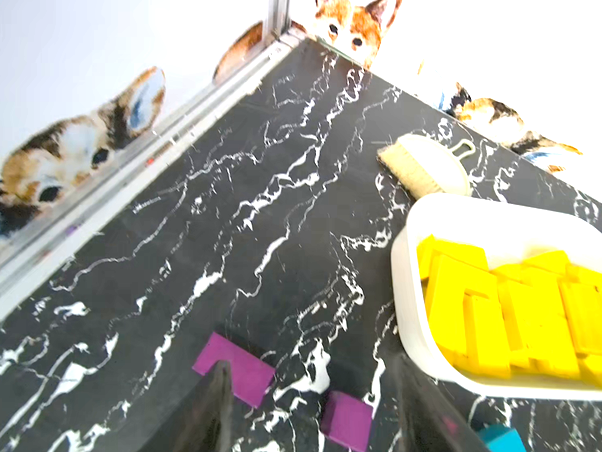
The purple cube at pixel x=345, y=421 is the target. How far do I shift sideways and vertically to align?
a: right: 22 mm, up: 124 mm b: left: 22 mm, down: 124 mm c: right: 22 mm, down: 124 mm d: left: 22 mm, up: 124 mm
c
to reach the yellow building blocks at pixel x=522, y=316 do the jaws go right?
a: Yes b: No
a
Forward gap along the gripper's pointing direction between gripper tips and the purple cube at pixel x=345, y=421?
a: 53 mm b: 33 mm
a
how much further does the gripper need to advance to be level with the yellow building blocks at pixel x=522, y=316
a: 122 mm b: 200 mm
a
